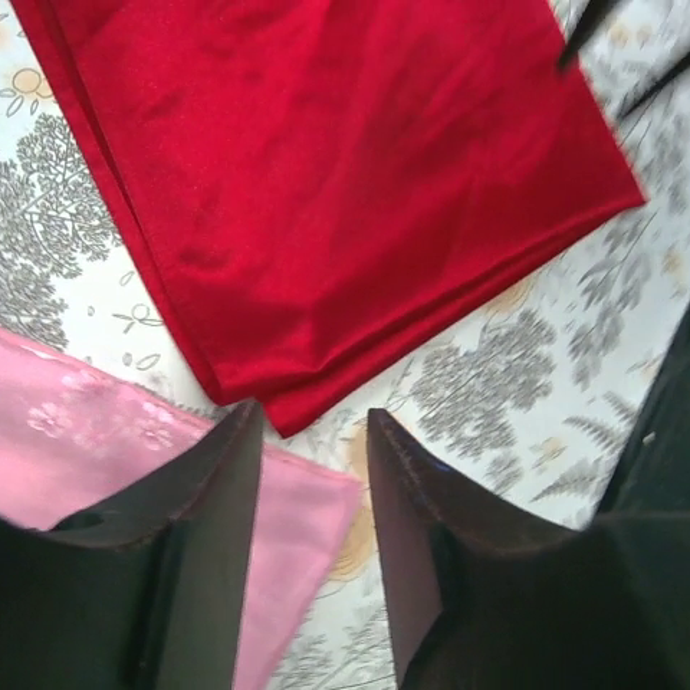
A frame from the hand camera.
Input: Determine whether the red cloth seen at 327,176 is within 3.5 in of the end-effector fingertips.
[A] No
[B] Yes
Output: A
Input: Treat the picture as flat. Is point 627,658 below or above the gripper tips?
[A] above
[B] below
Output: B
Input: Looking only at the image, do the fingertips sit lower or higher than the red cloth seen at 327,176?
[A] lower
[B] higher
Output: A
